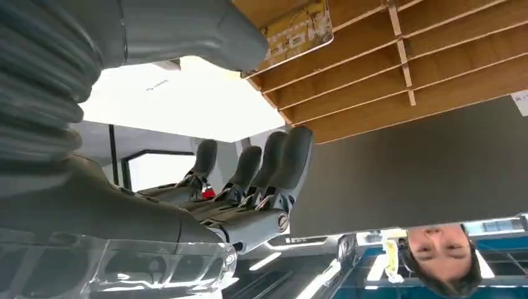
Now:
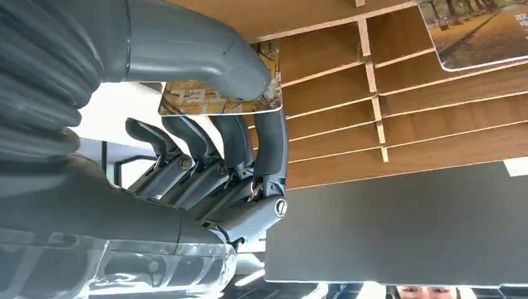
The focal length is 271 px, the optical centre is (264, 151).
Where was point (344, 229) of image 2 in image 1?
[369, 182]
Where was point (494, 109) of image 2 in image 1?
[517, 38]
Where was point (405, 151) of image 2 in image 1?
[431, 92]
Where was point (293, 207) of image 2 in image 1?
[317, 168]
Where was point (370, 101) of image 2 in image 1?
[395, 45]
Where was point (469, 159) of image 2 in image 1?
[492, 93]
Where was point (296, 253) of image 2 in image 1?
[325, 209]
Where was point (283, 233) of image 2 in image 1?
[310, 193]
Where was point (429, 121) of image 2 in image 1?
[452, 59]
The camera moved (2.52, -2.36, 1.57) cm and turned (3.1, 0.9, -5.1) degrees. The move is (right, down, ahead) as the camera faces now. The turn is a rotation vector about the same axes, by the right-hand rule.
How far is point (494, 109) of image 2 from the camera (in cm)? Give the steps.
In image 1: (517, 38)
Lens distortion: small
Without the rotation = (517, 38) rotated by (-3.1, -0.9, 5.1) degrees = (513, 78)
Disparity in y = 78 - 109 = -31 px
Pixels from centre = 78 - 151 = -73 px
Depth = (focal length * move down - pixels from centre * move ahead) / disparity = (271 * (-2.36) - (-73) * 1.57) / (-31) = (-639.56 - (-114.61)) / (-31) = -524.95 / (-31) = 16.9 cm
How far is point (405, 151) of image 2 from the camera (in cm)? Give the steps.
In image 1: (431, 92)
Lens distortion: small
Without the rotation = (431, 92) rotated by (-3.1, -0.9, 5.1) degrees = (428, 122)
Disparity in y = 122 - 151 = -29 px
Pixels from centre = 122 - 151 = -29 px
Depth = (focal length * move down - pixels from centre * move ahead) / disparity = (271 * (-2.36) - (-29) * 1.57) / (-29) = (-639.56 - (-45.53)) / (-29) = -594.03 / (-29) = 20.5 cm
